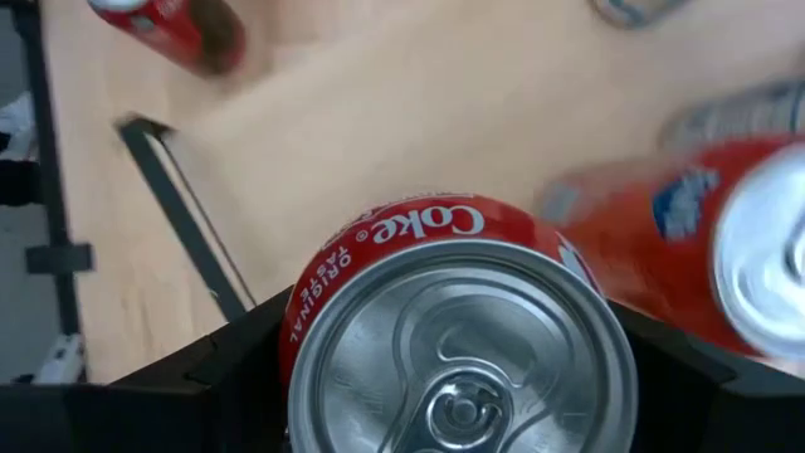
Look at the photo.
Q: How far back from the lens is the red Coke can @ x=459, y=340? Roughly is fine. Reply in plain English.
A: Roughly 7 cm from the viewpoint.
